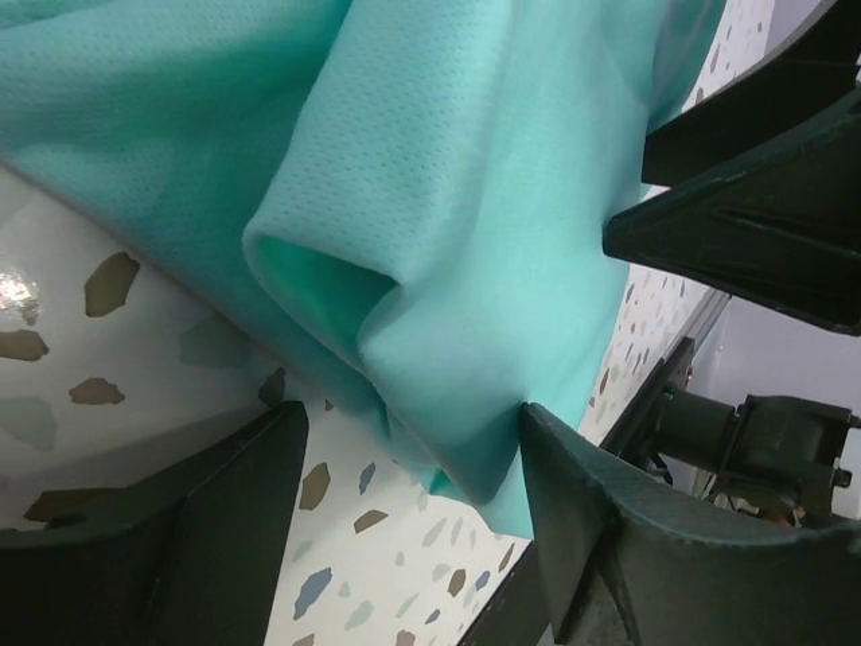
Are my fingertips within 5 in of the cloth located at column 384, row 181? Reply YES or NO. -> YES
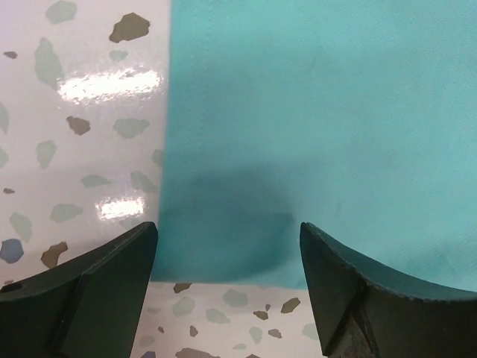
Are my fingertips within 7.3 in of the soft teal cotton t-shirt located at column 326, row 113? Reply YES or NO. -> YES
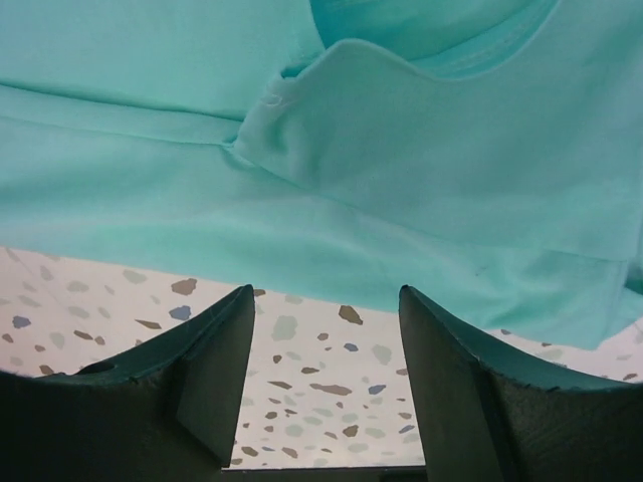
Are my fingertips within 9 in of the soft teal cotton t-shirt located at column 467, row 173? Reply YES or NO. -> YES
